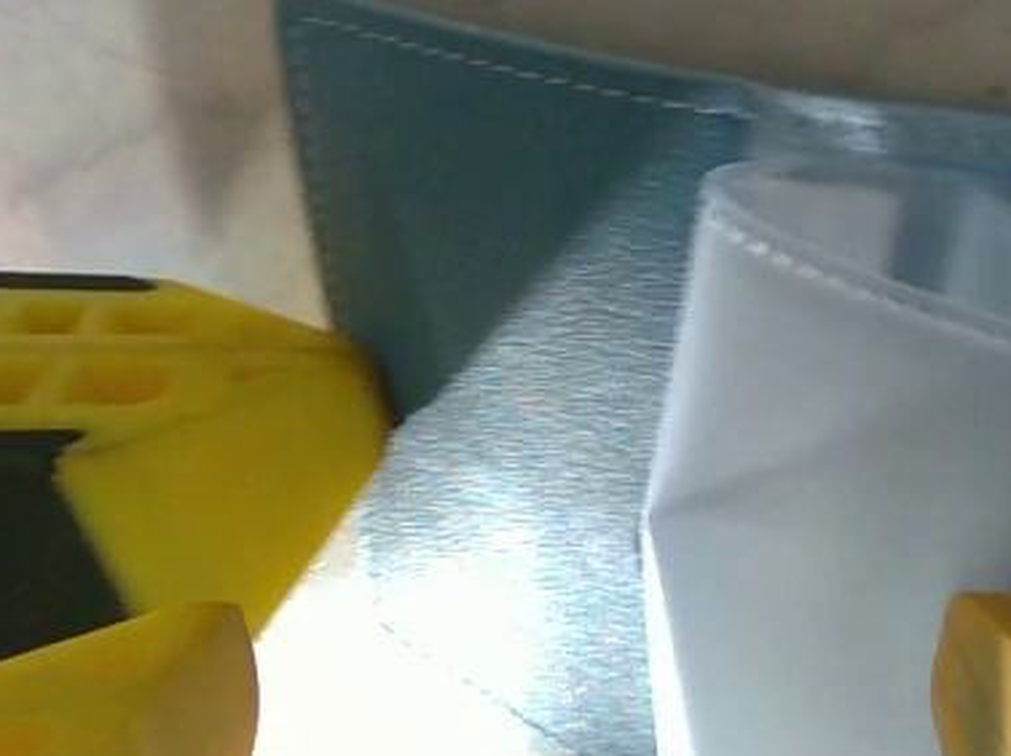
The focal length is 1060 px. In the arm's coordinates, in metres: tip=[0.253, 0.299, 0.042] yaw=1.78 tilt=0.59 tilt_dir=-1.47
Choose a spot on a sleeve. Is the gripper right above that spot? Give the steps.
Sleeve: pixel (886, 542)
Where the gripper would land: (716, 519)
Error right in the picture ≈ 0.018 m
Error up in the picture ≈ 0.003 m
Picture right, in the arm's axes = (cos(yaw), sin(yaw)) = (cos(1.78), sin(1.78)) = (-0.208, 0.978)
Picture up, in the arm's axes = (-sin(yaw), cos(yaw)) = (-0.978, -0.208)
Move = error right × picture right + error up × picture up = 0.018 × (-0.208, 0.978) + 0.003 × (-0.978, -0.208) = (-0.007, 0.017) m
Target = tip + move = (0.253, 0.299) + (-0.007, 0.017) = (0.246, 0.316) m
Length of the move = √((-0.007)² + 0.017²) = 0.018 m
Lined up (within 0.02 m)? 0.018 < 0.02, so yes
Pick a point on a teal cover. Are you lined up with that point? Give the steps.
Teal cover: pixel (494, 245)
Where the gripper would land: (716, 519)
Error right in the picture ≈ -0.032 m
Error up in the picture ≈ 0.023 m
Picture right, in the arm's axes = (cos(yaw), sin(yaw)) = (cos(1.78), sin(1.78)) = (-0.208, 0.978)
Picture up, in the arm's axes = (-sin(yaw), cos(yaw)) = (-0.978, -0.208)
Move = error right × picture right + error up × picture up = -0.032 × (-0.208, 0.978) + 0.023 × (-0.978, -0.208) = (-0.016, -0.036) m
Target = tip + move = (0.253, 0.299) + (-0.016, -0.036) = (0.237, 0.263) m
Length of the move = √((-0.016)² + (-0.036)²) = 0.039 m
Lined up (within 0.02 m)? 0.039 ≥ 0.02, so no
